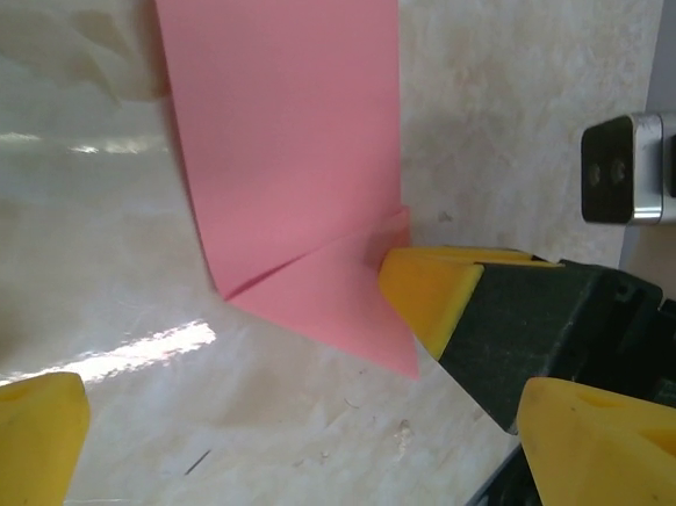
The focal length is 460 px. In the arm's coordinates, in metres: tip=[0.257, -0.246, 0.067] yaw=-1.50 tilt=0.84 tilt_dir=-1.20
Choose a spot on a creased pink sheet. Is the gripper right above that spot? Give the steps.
Creased pink sheet: at (280, 36)
Where the gripper would land: (165, 321)
Gap right in the image ≈ 0.044 m
Gap up in the image ≈ 0.081 m
Image right, in the arm's axes = (cos(yaw), sin(yaw)) = (cos(-1.50), sin(-1.50)) = (0.071, -0.997)
Image up, in the arm's axes = (-sin(yaw), cos(yaw)) = (0.997, 0.071)
Move = gap right · image right + gap up · image up = 0.044 · (0.071, -0.997) + 0.081 · (0.997, 0.071) = (0.084, -0.038) m
Goal = tip + move = (0.257, -0.246) + (0.084, -0.038) = (0.341, -0.284) m
Length of the move = √(0.084² + (-0.038)²) = 0.092 m
Lined up (within 0.02 m)? 0.092 ≥ 0.02, so no
